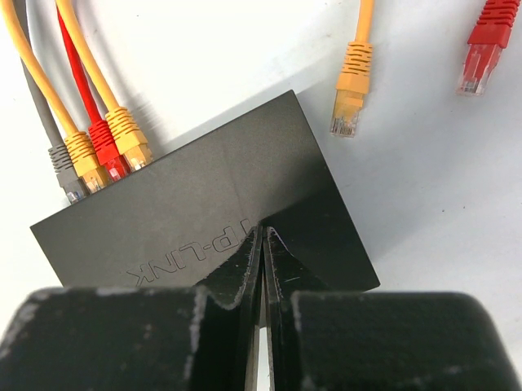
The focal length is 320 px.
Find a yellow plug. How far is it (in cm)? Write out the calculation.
Position in the image: (80, 148)
Edge pixels: (74, 167), (95, 156)
Apparent size = √((95 - 74)² + (167 - 156)²) = 24 px
Real size ≈ 1.3 cm
Depth = focal length · real size / apparent size = 320 · 1.3 / 24 = 17.3 cm
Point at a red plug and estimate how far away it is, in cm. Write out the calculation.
Position in the image: (488, 40)
Edge pixels: (470, 37), (501, 52)
Apparent size = √((501 - 470)² + (52 - 37)²) = 34 px
Real size ≈ 1.4 cm
Depth = focal length · real size / apparent size = 320 · 1.4 / 34 = 13.2 cm
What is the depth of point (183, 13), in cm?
16.2
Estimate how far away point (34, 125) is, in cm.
18.6
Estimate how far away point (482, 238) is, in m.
0.153
